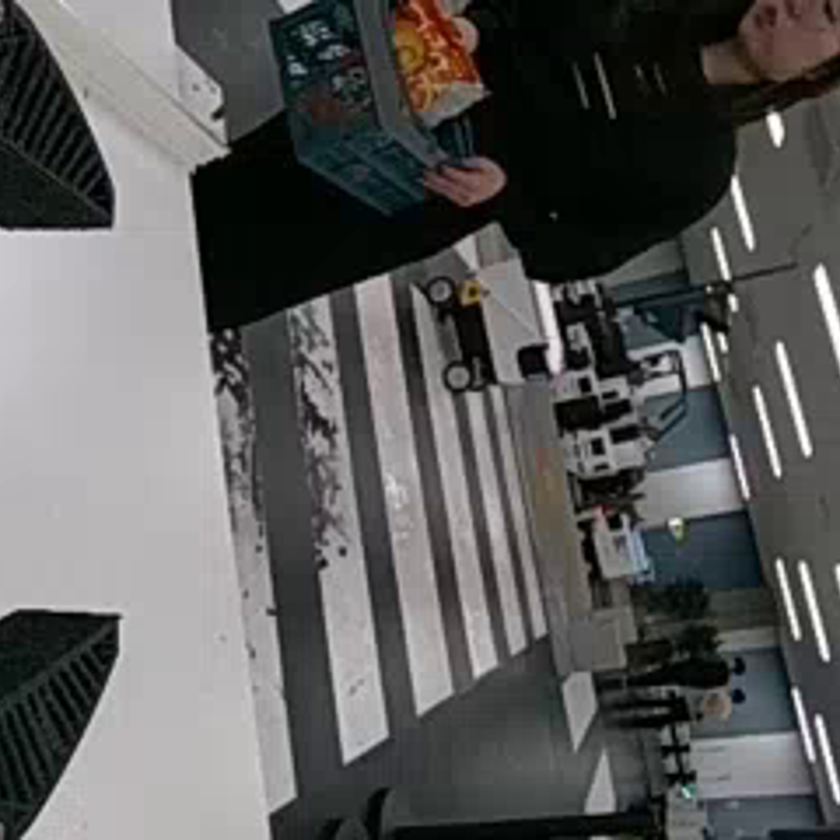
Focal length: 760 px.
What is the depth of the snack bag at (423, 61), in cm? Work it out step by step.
Actual size ≈ 8.6 cm
Endpoints: (403, 72), (459, 43)
Size in pixels = √((459 − 403)² + (72 − 43)²) = 63 px
Distance from the camera = focal length × actual size ÷ size in pixels = 760 × 8.6 ÷ 63 = 103.7 cm
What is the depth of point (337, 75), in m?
1.02
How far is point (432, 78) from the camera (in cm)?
103.6
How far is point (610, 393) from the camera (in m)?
9.84
